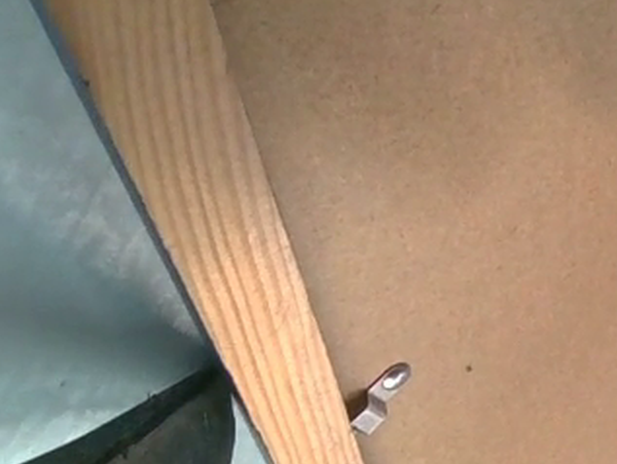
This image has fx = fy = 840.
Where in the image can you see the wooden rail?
(236,256)
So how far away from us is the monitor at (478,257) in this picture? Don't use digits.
Not in view
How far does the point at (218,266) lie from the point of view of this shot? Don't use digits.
Thirteen centimetres
